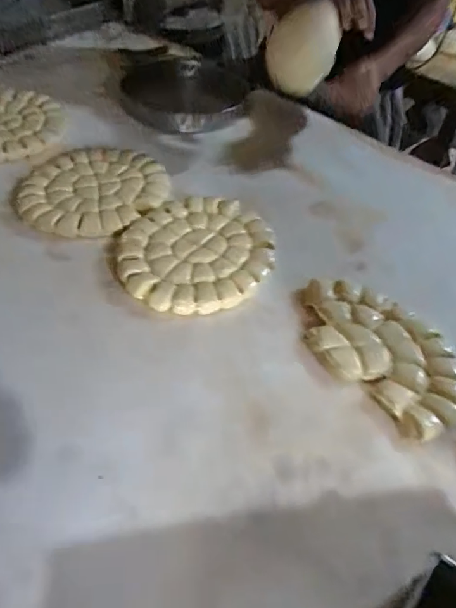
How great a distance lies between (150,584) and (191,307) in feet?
1.23

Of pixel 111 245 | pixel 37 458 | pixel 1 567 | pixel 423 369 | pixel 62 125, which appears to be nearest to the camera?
pixel 1 567

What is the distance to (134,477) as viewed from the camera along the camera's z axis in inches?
22.74

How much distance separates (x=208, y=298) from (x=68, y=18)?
132.5cm

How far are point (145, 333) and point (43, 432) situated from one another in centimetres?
19.8

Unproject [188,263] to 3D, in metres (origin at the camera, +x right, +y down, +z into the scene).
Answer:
(-0.066, -0.068, 0.811)

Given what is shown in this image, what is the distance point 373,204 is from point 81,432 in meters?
0.69

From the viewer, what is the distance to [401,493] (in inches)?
22.46

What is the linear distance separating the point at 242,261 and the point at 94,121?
70.6 centimetres

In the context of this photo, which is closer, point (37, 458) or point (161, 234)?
point (37, 458)

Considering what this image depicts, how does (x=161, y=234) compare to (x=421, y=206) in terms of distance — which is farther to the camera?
(x=421, y=206)

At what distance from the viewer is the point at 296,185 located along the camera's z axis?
3.194 ft

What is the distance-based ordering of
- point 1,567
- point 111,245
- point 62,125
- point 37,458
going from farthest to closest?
point 62,125, point 111,245, point 37,458, point 1,567

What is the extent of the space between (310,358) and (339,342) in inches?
1.87

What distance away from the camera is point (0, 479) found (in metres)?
0.56

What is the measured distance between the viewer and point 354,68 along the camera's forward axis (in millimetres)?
1064

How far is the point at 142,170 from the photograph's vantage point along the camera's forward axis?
985mm

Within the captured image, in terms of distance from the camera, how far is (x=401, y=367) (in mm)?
697

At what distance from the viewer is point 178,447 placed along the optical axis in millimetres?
599

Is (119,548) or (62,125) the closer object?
(119,548)

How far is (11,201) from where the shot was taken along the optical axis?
910mm

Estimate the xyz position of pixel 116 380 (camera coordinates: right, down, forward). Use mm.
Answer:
(-151, 103, 660)

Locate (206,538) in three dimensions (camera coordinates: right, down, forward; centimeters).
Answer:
(-2.4, 26.1, 54.2)
